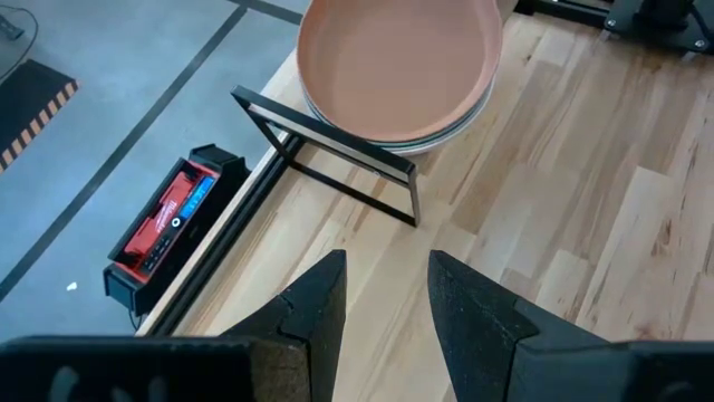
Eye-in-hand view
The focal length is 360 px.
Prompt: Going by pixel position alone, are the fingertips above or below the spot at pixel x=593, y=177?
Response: Below

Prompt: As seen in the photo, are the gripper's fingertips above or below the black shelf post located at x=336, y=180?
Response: Below

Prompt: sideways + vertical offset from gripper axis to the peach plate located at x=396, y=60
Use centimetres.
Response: 2.4 centimetres right, 6.7 centimetres up

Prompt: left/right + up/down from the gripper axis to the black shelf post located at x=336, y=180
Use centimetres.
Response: 4.4 centimetres left, 8.6 centimetres down

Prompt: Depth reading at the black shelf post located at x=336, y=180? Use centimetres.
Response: Roughly 50.7 centimetres

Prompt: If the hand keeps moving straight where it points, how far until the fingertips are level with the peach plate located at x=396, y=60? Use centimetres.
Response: Roughly 27.9 centimetres

